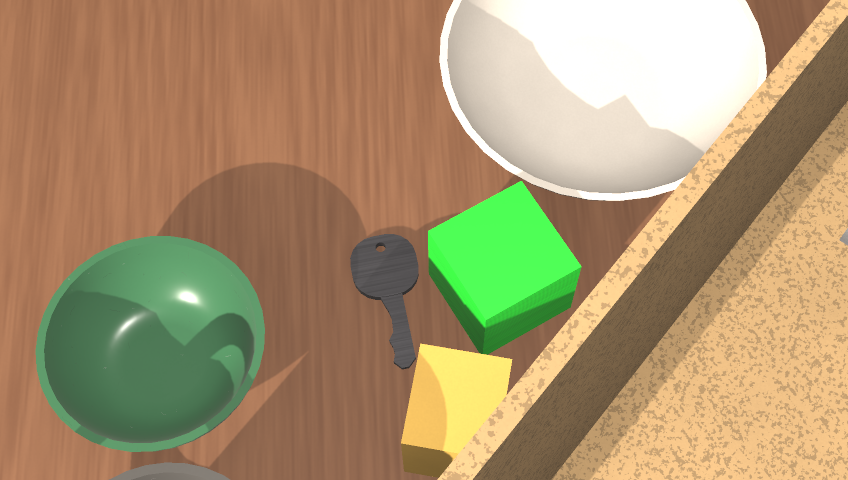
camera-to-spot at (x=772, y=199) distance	48 cm.
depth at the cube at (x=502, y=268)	43 cm.
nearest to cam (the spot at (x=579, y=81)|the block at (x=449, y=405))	The block at (x=449, y=405).
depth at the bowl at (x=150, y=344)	46 cm.
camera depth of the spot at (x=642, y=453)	44 cm.
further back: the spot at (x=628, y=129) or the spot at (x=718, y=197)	The spot at (x=628, y=129).
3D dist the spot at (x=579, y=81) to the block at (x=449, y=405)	16 cm.
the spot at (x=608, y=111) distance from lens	50 cm.
